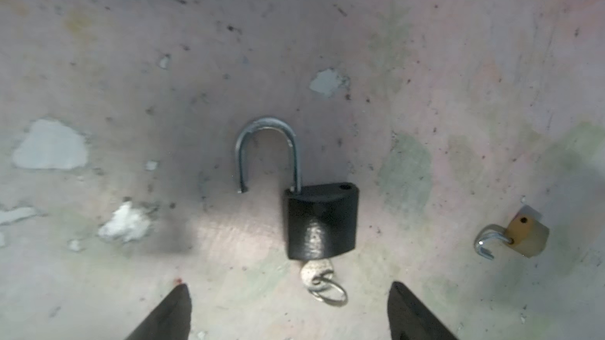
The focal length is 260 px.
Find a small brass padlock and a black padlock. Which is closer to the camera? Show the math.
Small brass padlock: pixel (525, 233), depth ≈ 15.1 cm
Black padlock: pixel (321, 207), depth ≈ 10.7 cm
Compare the depths: 10.7 < 15.1
Answer: black padlock
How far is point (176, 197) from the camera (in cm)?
10.4
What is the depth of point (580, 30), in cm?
13.4
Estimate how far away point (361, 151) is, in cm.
12.0
